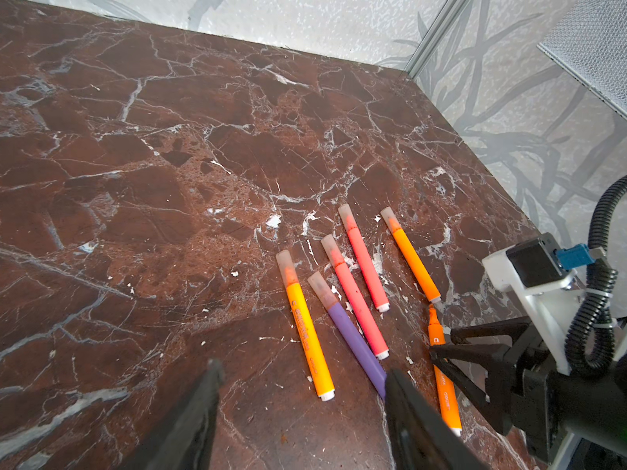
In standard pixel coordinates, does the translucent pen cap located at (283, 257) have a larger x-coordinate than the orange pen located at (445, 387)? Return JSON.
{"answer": "no"}
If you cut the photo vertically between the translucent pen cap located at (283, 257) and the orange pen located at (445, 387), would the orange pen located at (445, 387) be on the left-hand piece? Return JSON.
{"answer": "no"}
